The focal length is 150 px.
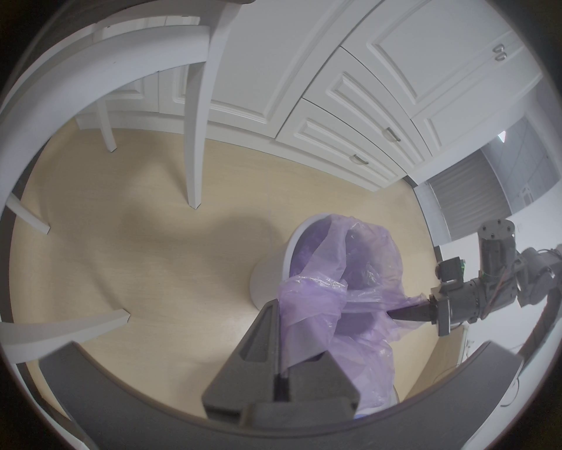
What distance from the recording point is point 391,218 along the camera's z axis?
0.971 m

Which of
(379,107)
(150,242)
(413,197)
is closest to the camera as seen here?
(150,242)

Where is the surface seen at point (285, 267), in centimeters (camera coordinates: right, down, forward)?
(0.6, 5.1, 18.0)

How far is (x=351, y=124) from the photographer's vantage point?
44.9cm

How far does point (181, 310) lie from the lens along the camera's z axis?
0.916 feet

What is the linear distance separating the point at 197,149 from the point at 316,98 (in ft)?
1.254

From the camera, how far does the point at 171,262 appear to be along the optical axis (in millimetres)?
306

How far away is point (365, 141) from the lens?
1.719 ft

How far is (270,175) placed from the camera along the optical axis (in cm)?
54.8

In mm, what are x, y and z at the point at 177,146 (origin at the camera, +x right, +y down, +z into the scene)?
(-347, -265, 410)

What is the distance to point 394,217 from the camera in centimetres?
100.7

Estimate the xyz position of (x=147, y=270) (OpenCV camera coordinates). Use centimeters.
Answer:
(-30.9, 10.3, 27.2)

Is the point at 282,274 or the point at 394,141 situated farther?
the point at 394,141

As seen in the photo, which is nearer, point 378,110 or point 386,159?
point 378,110

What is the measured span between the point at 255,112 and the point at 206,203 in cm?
31.5

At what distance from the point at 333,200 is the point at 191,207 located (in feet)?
1.895

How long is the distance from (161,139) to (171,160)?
0.109 meters

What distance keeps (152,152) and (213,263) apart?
0.408 meters

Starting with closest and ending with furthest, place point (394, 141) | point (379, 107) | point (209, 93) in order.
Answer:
point (209, 93) < point (379, 107) < point (394, 141)

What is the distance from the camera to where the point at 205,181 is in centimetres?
42.2

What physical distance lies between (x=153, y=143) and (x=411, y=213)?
6.923 feet

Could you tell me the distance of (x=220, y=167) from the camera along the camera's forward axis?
0.462 metres

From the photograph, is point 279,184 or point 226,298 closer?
point 226,298
